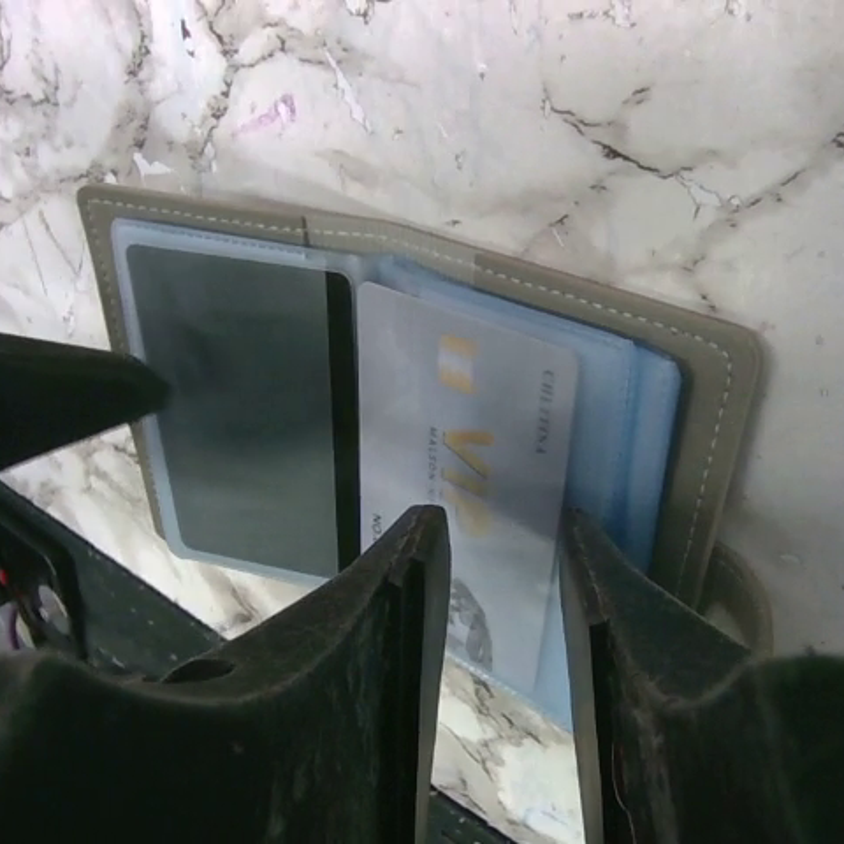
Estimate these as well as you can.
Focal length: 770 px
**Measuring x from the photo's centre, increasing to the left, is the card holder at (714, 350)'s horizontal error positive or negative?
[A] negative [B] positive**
A

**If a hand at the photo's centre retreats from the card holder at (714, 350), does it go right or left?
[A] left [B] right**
A

